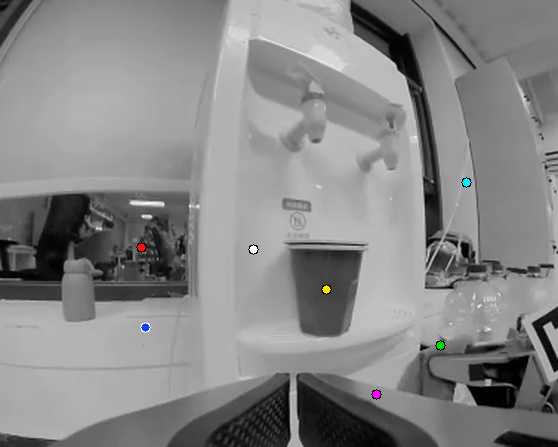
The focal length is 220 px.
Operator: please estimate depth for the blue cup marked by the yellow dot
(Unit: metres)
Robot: The blue cup marked by the yellow dot sits about 0.17 m away.
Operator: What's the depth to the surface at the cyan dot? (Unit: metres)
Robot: I'd say 1.17 m.
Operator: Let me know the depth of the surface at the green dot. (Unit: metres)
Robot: Estimated at 0.21 m.
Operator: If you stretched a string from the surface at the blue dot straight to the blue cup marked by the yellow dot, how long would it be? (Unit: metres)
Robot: Around 0.43 m.
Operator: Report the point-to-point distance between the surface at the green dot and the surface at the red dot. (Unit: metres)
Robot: Looks like 0.91 m.
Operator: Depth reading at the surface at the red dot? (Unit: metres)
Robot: The depth is 0.76 m.
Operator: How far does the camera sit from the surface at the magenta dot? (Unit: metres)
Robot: I'd say 0.07 m.
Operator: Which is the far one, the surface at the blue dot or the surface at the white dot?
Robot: The surface at the blue dot is farther.
